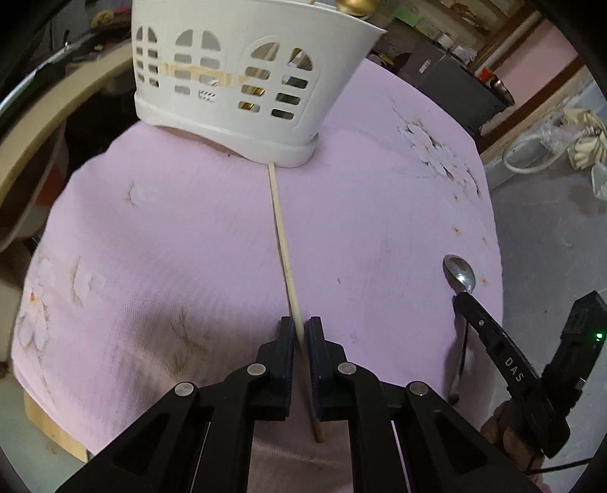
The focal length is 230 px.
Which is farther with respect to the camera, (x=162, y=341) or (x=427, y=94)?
(x=427, y=94)

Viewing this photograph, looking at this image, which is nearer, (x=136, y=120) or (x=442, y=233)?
(x=136, y=120)

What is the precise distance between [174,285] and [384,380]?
0.14 meters

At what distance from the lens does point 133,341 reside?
0.09 m

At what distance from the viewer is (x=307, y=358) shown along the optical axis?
4.69 inches

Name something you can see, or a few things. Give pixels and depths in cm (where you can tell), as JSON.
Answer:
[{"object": "white utensil basket", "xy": [235, 79], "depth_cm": 10.3}, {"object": "spoon", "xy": [459, 273], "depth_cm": 18.8}, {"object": "grey floor", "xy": [549, 235]}, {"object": "long wooden chopstick", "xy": [282, 242], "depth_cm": 14.4}]

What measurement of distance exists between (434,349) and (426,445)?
141 millimetres

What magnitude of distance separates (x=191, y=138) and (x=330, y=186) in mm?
119

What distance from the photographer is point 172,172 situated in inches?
5.45

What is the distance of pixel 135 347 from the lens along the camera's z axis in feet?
0.31

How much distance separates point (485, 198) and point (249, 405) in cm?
44.5

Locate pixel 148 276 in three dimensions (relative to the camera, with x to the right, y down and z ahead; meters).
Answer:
(-0.083, 0.007, 0.110)

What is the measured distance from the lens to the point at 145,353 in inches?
3.75

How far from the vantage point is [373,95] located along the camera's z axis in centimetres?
27.3

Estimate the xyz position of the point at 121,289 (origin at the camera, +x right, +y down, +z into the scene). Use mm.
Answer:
(-97, 14, 100)

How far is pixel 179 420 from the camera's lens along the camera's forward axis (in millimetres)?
51

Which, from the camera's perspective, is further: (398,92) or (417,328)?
(398,92)

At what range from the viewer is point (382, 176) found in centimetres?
20.5
